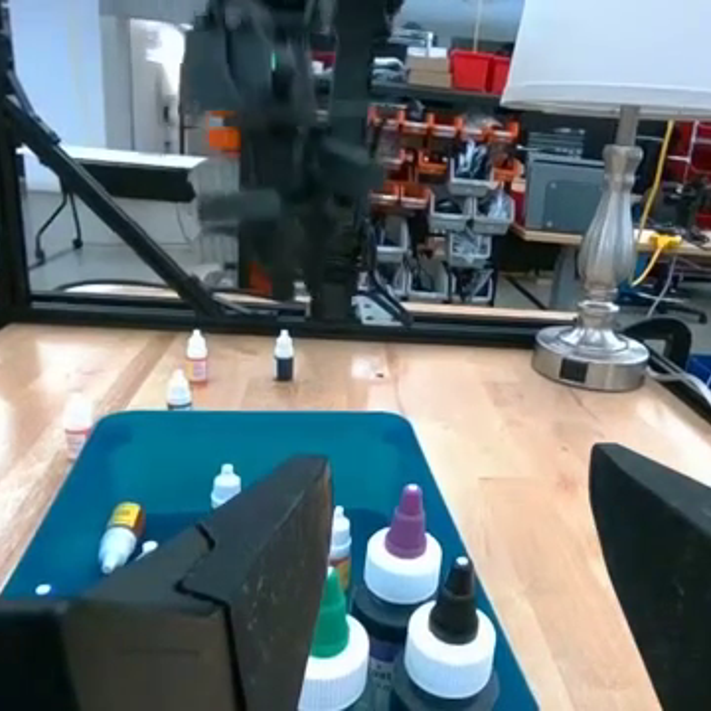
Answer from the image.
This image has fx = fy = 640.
1. Which way in the onboard image, up or down, gets the tool pointing at the small bottle at pixel (125, 530)?
down
2. Compared with the jaws, is the small bottle at pixel (125, 530) on the left or the right?
left
3. What is the distance that the fingertips are from the white cap at pixel (449, 668) in centimetres? Number only.
10.8
4. Estimate how much forward motion is left before the fingertips come level with the small bottle at pixel (125, 530). (Unit: centimetres) Number only.
20.2
